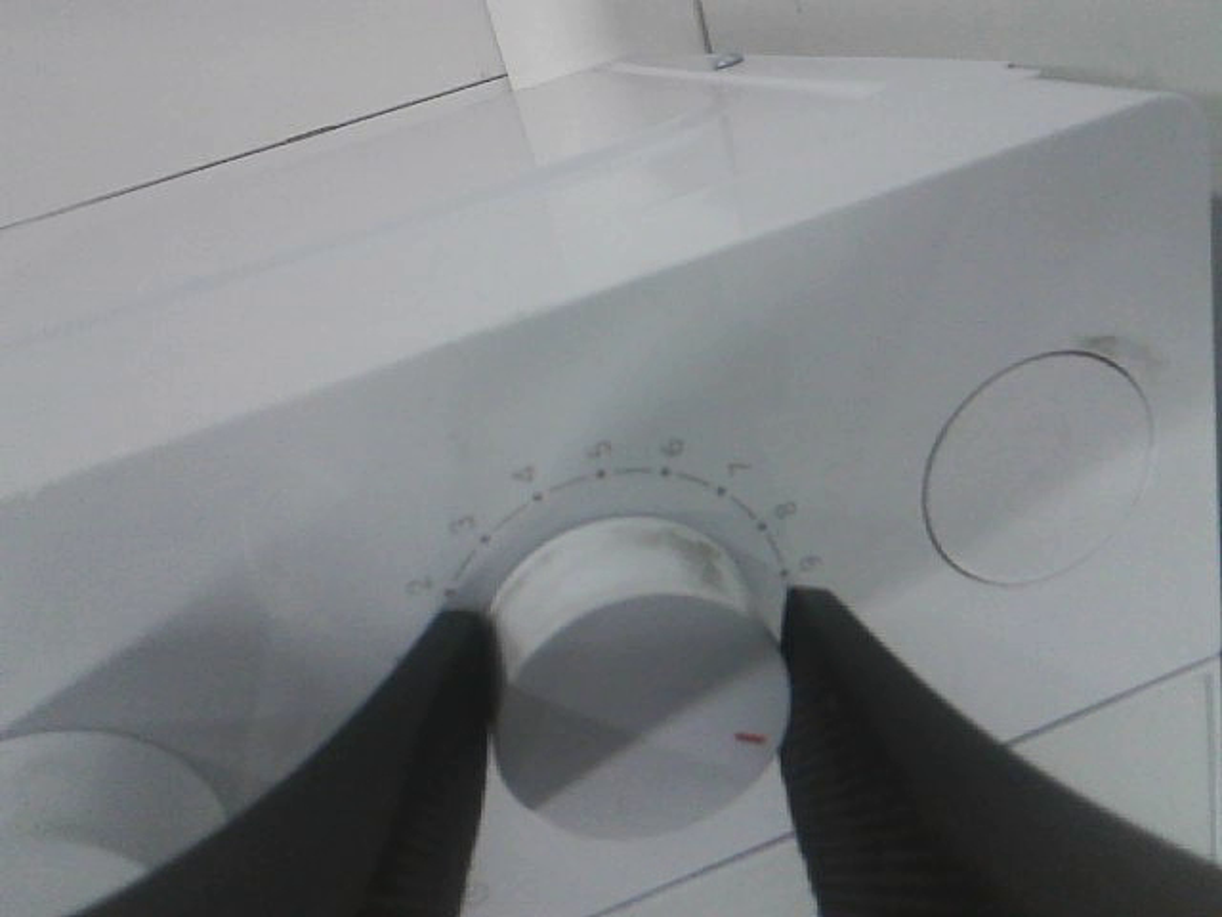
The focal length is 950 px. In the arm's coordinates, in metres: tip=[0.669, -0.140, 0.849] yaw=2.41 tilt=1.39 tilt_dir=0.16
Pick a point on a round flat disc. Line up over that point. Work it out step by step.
Round flat disc: at (1041, 469)
Where the gripper would land: (613, 672)
Offset right in the image ≈ -0.009 m, after correcting for the viewing angle (in raw pixels, the point is right of the landing spot)
Offset up in the image ≈ -0.002 m
Image right, in the arm's axes = (cos(yaw), sin(yaw)) = (cos(2.41), sin(2.41)) = (-0.744, 0.668)
Image up, in the arm's axes = (-sin(yaw), cos(yaw)) = (-0.668, -0.744)
Move = offset right × image right + offset up × image up = -0.009 × (-0.744, 0.668) + (-0.002) × (-0.668, -0.744) = (0.008, -0.005) m
Target = tip + move = (0.669, -0.140) + (0.008, -0.005) = (0.677, -0.145) m
Length of the move = √(0.008² + (-0.005)²) = 0.009 m
Lined up before the move (within 0.02 m)? 0.009 < 0.02, so yes
